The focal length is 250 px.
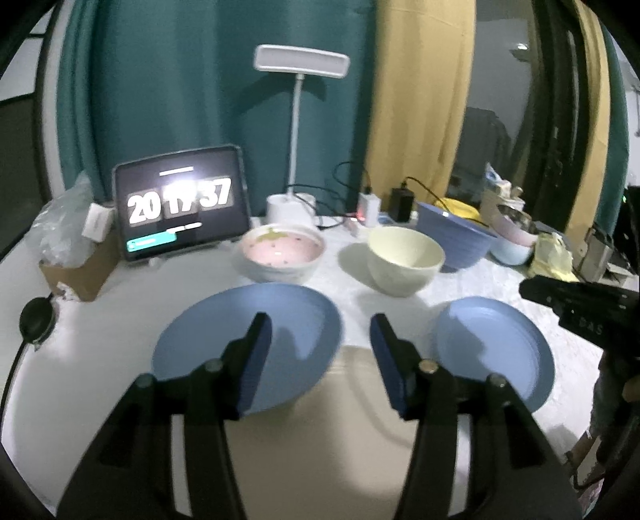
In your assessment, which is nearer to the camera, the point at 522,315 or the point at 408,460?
the point at 408,460

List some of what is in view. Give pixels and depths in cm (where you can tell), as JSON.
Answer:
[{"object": "blue plate", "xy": [213, 323], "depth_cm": 26.2}, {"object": "beige plate", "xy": [320, 432], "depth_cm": 17.3}, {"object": "cardboard box", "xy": [76, 272]}]

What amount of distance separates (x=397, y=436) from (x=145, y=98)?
2.039 feet

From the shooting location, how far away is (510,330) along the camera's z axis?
10.19 inches

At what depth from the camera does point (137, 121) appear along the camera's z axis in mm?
320

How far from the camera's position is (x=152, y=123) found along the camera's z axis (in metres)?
0.337

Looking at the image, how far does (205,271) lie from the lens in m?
0.354

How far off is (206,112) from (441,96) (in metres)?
0.470

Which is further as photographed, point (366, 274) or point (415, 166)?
point (415, 166)

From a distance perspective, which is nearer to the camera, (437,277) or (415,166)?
(437,277)

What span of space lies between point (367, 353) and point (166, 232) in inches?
14.16

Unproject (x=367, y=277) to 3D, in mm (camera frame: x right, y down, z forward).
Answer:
(78, 31, 378)

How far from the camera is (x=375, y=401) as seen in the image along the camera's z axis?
20.1cm

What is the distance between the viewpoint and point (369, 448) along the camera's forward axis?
6.34 inches

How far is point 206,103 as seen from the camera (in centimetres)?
36.8

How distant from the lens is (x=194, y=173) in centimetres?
37.6

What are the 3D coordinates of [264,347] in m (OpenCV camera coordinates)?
(-0.024, 0.040, 0.103)

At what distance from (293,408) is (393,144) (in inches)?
18.89
